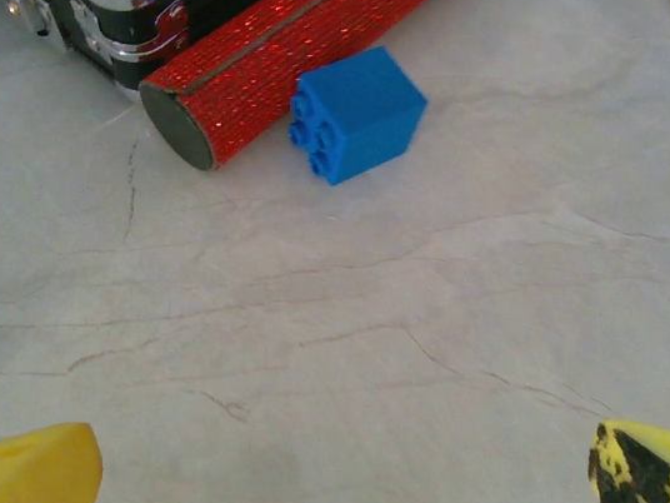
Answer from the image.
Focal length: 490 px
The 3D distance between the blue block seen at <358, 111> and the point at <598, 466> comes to 13.2 cm.
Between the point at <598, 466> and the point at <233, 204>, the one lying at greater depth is the point at <233, 204>.
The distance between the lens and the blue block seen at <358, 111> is 17.7 cm.
